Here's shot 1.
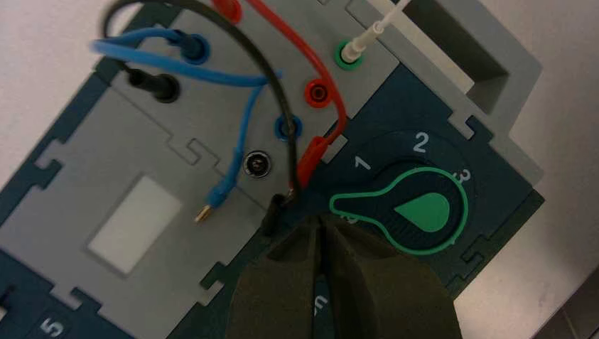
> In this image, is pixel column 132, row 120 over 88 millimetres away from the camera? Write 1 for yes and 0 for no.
1
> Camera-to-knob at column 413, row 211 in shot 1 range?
about 139 millimetres
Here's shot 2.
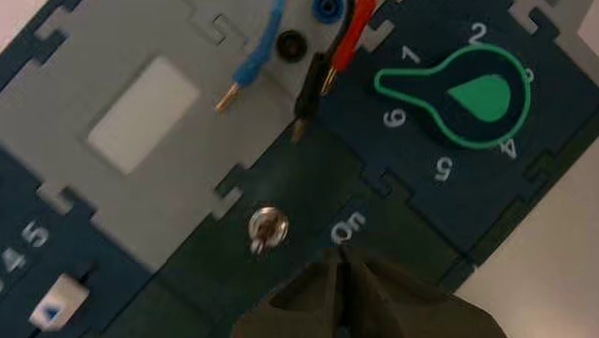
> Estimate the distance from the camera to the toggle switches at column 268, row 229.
about 187 millimetres
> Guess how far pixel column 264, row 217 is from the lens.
about 187 millimetres
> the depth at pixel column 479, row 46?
about 167 millimetres
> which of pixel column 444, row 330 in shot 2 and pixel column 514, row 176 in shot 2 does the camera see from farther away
pixel column 514, row 176 in shot 2
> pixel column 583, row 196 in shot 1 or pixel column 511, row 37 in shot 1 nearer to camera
pixel column 511, row 37 in shot 1
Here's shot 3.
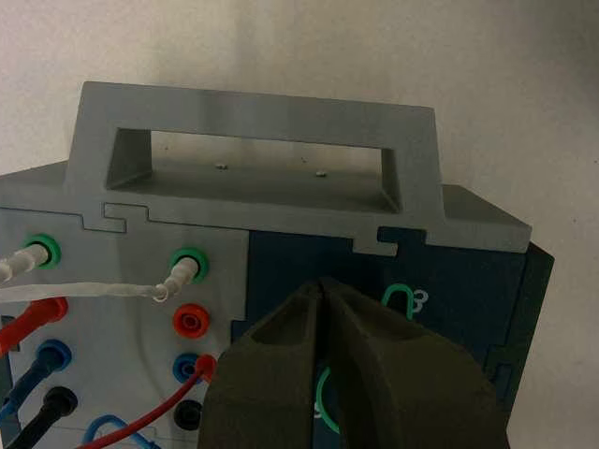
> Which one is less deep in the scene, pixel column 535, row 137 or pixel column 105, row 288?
pixel column 105, row 288
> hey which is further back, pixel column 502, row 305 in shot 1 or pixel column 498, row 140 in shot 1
pixel column 502, row 305 in shot 1
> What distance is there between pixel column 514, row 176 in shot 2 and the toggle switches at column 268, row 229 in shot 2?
about 115 millimetres
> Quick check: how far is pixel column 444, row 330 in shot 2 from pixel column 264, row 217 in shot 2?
about 120 millimetres
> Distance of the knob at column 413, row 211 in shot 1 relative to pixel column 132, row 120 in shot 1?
about 139 millimetres
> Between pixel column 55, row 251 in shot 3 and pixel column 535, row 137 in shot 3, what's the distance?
about 233 millimetres
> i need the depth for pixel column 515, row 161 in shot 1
about 161 millimetres
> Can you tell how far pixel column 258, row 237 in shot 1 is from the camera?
about 159 millimetres
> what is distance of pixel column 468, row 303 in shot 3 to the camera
about 150 millimetres
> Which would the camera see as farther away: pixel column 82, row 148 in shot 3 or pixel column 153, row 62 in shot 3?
pixel column 153, row 62 in shot 3
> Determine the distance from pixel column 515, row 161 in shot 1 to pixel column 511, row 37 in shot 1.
about 62 millimetres
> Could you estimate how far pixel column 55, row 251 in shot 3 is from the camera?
about 148 millimetres
